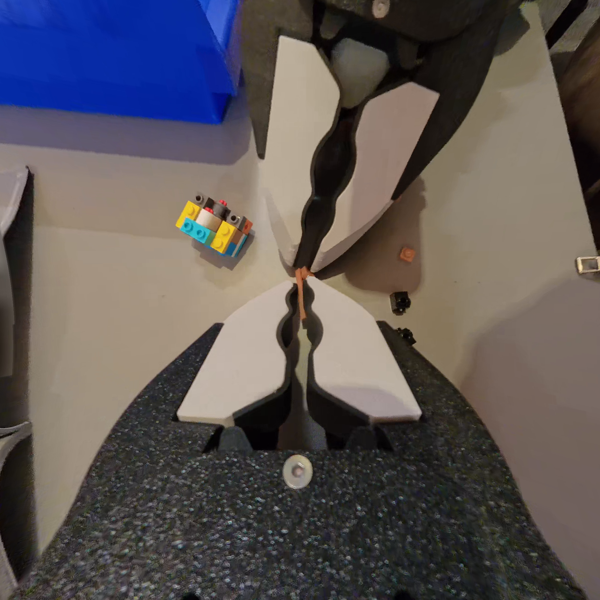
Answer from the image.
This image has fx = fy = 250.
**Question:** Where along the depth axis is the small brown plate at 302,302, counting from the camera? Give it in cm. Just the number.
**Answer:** 13.1

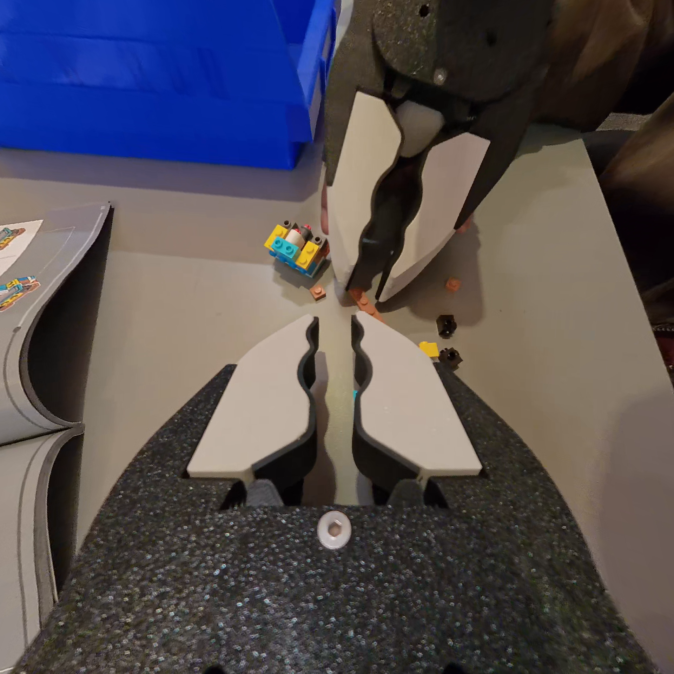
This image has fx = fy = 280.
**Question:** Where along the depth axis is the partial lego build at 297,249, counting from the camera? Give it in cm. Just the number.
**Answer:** 16.7

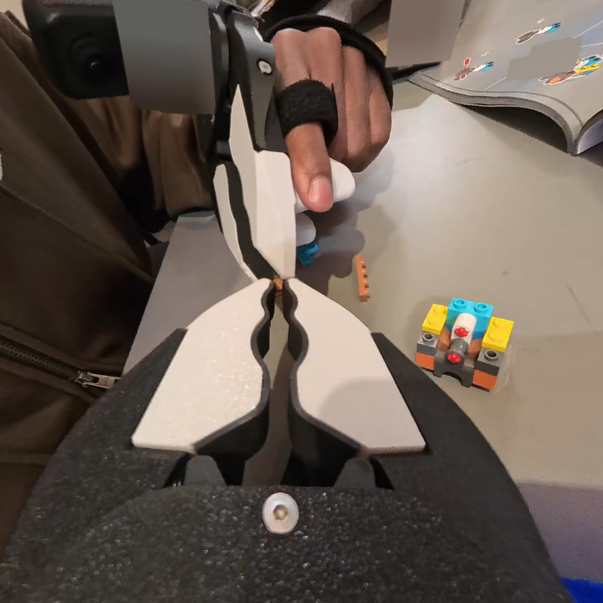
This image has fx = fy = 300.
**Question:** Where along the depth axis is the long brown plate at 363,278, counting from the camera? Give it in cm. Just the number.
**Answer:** 19.1

